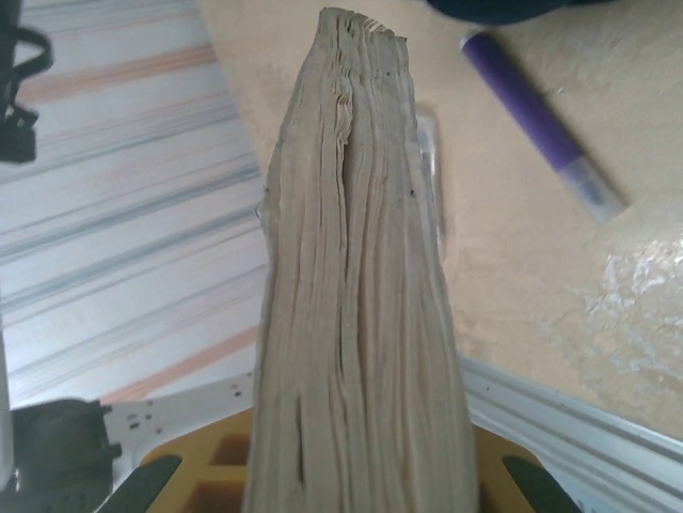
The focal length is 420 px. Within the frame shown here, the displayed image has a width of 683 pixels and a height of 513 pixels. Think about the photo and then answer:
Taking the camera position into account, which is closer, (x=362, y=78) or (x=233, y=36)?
(x=362, y=78)

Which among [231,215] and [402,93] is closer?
[402,93]

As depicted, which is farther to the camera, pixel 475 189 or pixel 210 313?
pixel 210 313

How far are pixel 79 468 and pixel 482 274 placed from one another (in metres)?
0.37

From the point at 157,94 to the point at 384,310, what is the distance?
782mm

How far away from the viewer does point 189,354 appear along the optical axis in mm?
782

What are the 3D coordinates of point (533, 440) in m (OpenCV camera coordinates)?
(0.169, 0.163, 0.364)

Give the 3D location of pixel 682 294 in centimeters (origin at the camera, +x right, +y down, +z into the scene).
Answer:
(17.2, 2.0, 20.8)

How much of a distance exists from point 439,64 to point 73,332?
0.71 meters

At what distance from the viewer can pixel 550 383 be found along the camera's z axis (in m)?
0.32

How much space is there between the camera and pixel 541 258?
277 mm

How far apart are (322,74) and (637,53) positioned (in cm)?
18.0

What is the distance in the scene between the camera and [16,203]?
649 mm

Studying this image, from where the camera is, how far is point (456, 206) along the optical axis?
0.33 meters

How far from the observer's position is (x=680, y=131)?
18.2cm

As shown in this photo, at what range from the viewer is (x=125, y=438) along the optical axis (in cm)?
37.8

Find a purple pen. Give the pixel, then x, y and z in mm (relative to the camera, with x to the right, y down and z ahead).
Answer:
[534,118], at (107, -75, 230)

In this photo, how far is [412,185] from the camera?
0.07m
